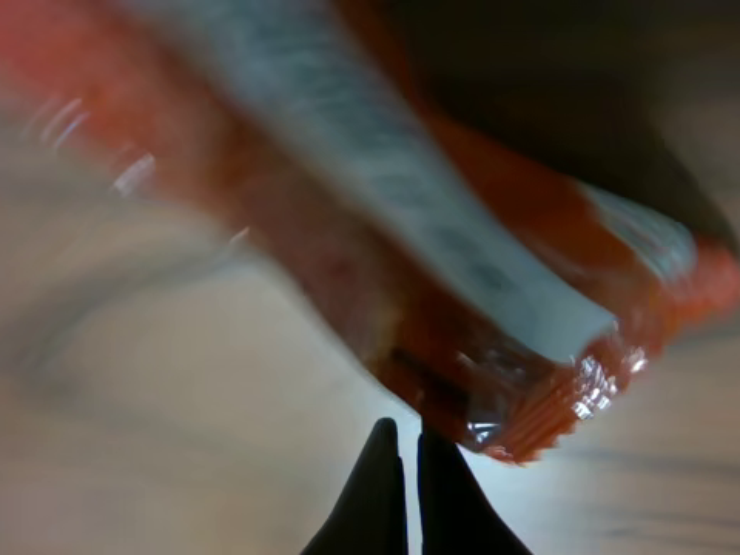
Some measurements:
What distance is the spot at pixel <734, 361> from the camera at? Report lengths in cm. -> roughly 8.3 centimetres
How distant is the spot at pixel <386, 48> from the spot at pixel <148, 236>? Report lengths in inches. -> roughly 2.2 inches
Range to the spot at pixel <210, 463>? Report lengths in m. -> roughly 0.137 metres
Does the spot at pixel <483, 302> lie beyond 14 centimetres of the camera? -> nope
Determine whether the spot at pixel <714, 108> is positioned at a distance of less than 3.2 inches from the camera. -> yep
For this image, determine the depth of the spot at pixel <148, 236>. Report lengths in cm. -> roughly 9.2 centimetres
